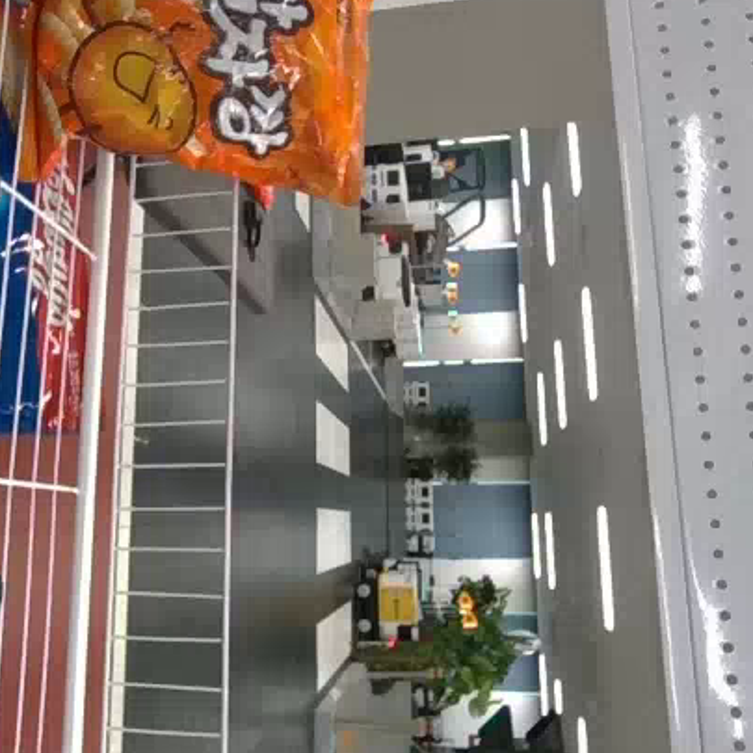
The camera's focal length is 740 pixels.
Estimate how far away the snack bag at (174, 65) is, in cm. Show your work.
Actual size ≈ 20.5 cm
Opposite edges: (37, 56), (367, 78)
Size in pixels = √((367 - 37)² + (78 - 56)²) = 331 px
Distance = focal length × actual size / size in pixels = 740 × 20.5 / 331 = 45.8 cm
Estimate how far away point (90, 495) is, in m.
0.474
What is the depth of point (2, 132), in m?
0.426
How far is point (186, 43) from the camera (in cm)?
42.4
